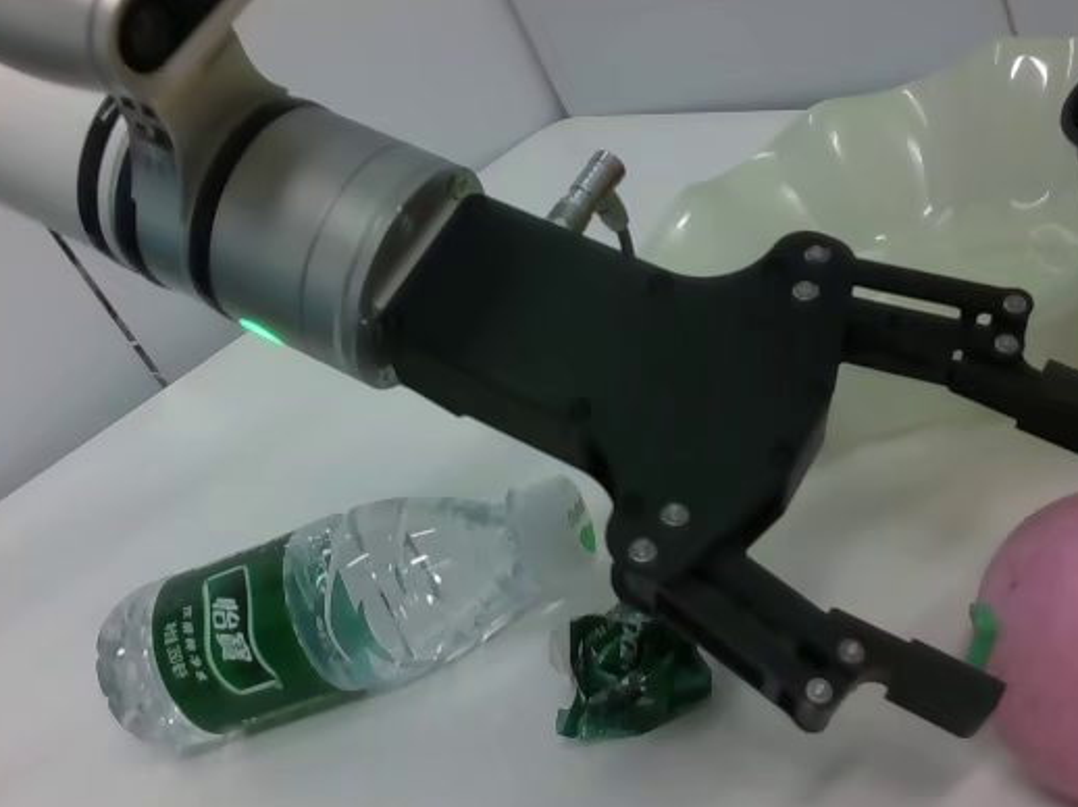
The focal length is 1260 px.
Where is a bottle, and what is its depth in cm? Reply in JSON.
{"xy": [352, 606], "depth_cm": 41.0}
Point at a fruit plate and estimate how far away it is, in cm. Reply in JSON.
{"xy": [947, 175], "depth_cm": 50.5}
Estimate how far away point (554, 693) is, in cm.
39.1
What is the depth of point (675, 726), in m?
0.35
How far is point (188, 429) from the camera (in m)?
0.76
